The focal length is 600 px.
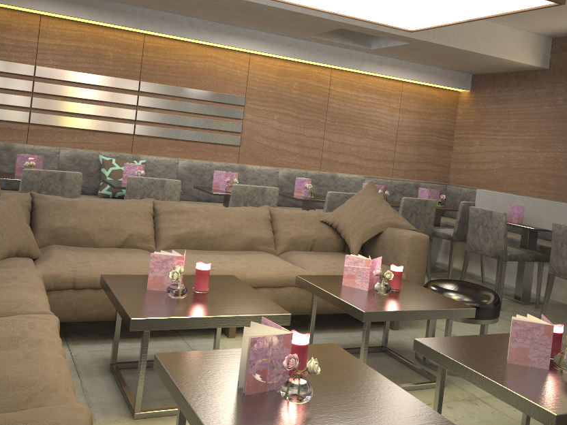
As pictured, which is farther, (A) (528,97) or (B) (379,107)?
(B) (379,107)

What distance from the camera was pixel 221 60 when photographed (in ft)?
19.2

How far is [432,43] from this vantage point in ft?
17.8

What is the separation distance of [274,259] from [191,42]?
114 inches

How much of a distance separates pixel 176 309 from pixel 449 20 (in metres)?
2.18

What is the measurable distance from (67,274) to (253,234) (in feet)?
4.12

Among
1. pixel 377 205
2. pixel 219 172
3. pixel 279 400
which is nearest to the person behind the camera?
pixel 279 400

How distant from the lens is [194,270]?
10.6 ft

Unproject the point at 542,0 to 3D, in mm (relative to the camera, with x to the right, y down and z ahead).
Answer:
(1205, -984, 2706)

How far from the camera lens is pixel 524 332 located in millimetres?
2207

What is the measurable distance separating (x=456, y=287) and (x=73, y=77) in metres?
3.78

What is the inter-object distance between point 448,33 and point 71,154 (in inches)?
141

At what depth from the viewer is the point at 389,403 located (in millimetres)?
1760

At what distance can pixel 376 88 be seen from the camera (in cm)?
669

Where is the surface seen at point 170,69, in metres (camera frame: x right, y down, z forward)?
(-1.08, -1.36, 5.65)

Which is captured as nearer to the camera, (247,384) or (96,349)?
(247,384)

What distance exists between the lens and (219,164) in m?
5.84

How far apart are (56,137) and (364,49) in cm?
315

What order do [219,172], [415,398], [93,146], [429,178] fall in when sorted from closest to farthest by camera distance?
1. [415,398]
2. [219,172]
3. [93,146]
4. [429,178]

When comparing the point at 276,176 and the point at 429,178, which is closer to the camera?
the point at 276,176

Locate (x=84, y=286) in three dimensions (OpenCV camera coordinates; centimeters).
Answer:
(-97, 35, 299)

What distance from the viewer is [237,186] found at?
14.9 feet

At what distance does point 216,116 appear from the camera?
5921 millimetres
